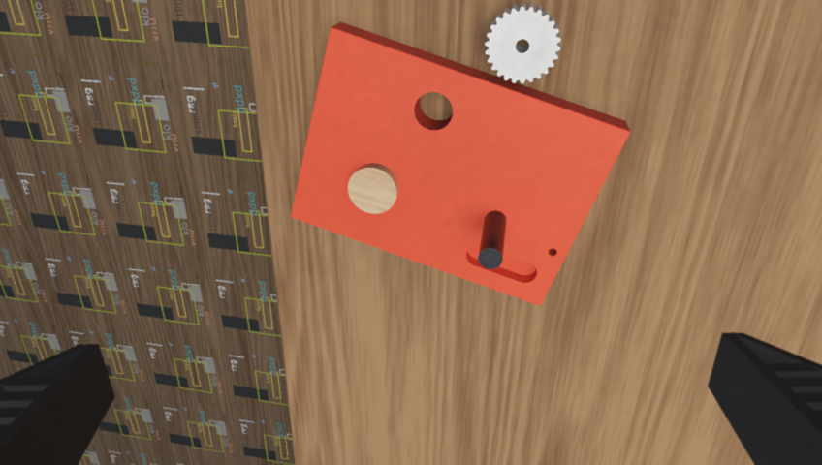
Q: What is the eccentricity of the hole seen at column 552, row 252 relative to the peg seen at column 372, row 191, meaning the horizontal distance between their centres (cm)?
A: Around 14.0 centimeters.
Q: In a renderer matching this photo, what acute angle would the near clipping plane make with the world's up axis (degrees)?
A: Around 60 deg.
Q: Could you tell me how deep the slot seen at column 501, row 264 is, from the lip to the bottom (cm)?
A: Around 1.1 centimeters.
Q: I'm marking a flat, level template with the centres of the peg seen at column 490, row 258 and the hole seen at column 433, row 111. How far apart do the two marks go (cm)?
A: Around 9.2 centimeters.
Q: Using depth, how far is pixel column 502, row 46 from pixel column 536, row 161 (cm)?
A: Around 8.0 centimeters.
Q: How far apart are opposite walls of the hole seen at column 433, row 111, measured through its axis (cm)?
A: Around 2.7 centimeters.
